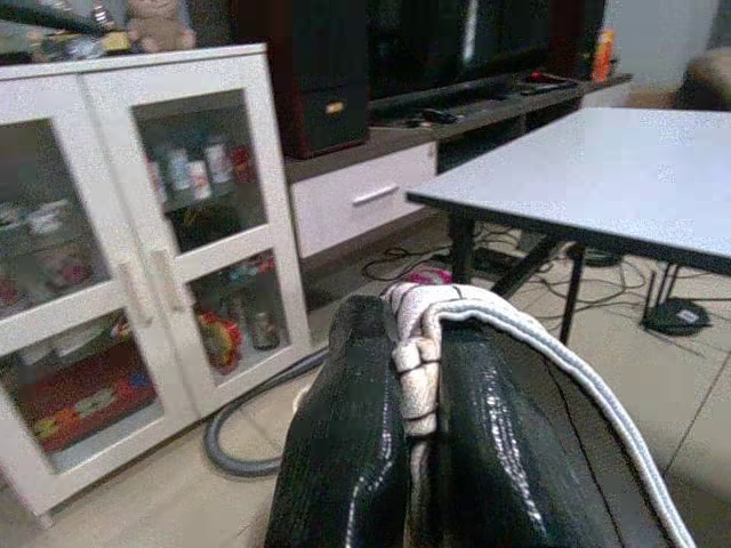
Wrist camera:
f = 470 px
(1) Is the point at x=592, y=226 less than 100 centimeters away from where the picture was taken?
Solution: Yes
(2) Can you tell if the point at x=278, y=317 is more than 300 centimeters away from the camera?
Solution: No
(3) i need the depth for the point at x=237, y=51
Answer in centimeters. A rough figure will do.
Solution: The camera is 88 centimeters from the point at x=237, y=51.
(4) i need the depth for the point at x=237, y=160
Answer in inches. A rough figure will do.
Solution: The depth is 38 inches.
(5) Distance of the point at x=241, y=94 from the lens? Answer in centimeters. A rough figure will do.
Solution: 91 centimeters, roughly.
